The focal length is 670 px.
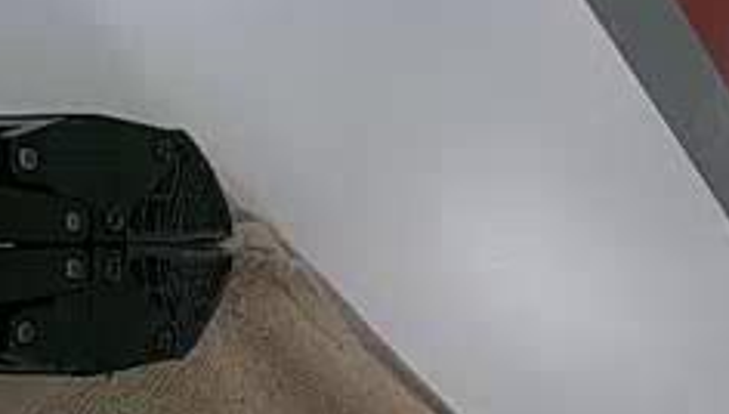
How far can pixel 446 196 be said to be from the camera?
0.312 metres

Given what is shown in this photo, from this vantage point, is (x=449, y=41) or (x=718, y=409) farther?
(x=718, y=409)

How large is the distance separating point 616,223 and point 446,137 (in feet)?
0.426

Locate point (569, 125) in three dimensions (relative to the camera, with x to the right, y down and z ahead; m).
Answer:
(0.116, -0.046, 0.366)

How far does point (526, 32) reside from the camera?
359 millimetres

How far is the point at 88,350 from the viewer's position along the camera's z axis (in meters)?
0.157

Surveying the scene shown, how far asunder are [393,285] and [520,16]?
0.169 metres

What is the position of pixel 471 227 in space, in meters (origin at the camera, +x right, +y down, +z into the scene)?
(0.052, 0.010, 0.317)

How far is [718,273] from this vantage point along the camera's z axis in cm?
42.8

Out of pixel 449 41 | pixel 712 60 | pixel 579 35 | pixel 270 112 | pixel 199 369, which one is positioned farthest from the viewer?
pixel 712 60

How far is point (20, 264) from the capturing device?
0.457 feet

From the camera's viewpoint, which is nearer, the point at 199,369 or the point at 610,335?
the point at 199,369

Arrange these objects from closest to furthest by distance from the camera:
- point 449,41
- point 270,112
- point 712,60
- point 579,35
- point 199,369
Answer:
point 199,369, point 270,112, point 449,41, point 579,35, point 712,60

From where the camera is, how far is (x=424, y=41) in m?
0.319

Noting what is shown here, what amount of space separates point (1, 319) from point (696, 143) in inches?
81.86

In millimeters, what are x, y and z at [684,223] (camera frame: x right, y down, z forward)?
(209, 11, 414)

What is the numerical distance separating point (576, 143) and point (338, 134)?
15.3cm

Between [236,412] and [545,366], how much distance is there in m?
0.167

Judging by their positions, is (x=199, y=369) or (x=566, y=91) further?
(x=566, y=91)

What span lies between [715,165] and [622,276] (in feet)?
6.048

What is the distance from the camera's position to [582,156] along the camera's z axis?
36.9 centimetres

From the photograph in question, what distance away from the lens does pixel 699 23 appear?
6.683 ft

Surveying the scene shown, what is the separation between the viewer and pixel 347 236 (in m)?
0.280
